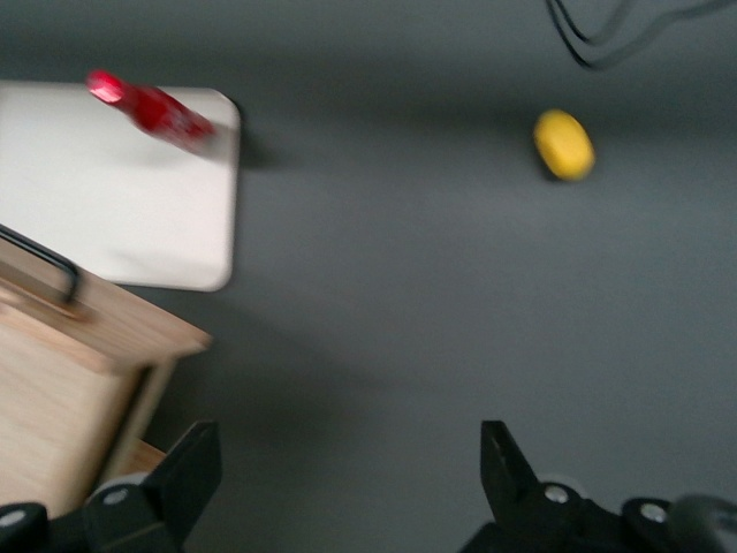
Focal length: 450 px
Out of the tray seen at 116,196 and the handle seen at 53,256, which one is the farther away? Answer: Between the tray seen at 116,196 and the handle seen at 53,256, the object deeper in the scene is the tray.
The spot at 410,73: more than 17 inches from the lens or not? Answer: Yes
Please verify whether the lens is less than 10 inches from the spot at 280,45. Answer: No
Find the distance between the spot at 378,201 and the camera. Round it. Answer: The camera sees the spot at 378,201 at a depth of 23 inches.
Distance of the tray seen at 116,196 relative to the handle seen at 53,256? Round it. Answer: The 3D distance between the handle seen at 53,256 and the tray seen at 116,196 comes to 13 inches.
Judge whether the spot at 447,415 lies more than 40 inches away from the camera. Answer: No
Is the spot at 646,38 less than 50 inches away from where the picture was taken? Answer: Yes
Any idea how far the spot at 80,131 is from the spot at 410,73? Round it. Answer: The distance of the spot at 80,131 from the spot at 410,73 is about 18 inches.
